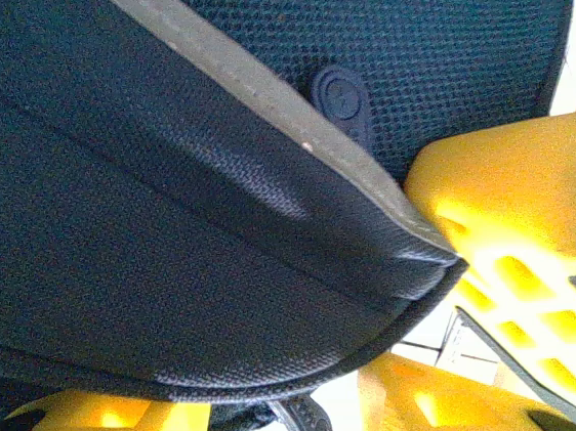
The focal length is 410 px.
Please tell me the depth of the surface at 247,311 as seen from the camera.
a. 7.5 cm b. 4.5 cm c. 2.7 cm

a

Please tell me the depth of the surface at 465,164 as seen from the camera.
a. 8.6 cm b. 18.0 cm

a

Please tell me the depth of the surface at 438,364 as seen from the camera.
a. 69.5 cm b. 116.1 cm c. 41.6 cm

c

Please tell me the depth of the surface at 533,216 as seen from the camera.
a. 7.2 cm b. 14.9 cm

a

